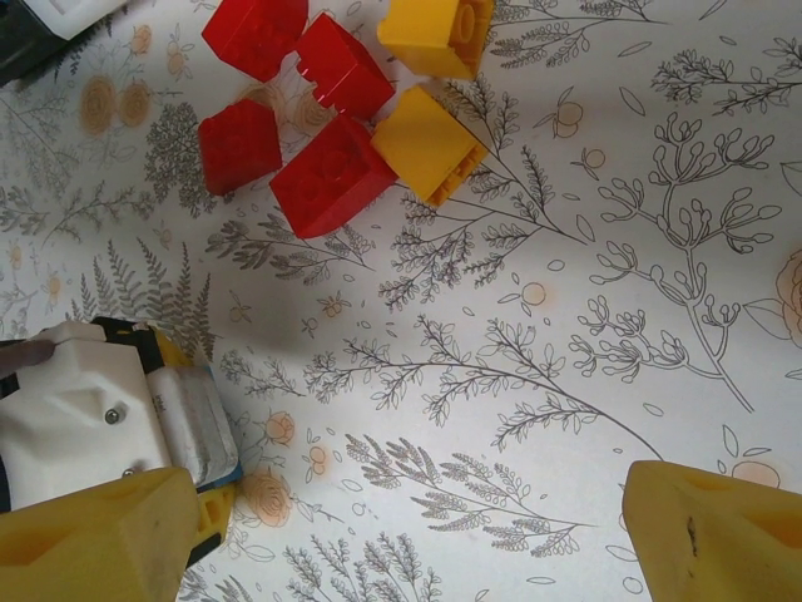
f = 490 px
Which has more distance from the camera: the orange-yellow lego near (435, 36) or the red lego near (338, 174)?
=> the red lego
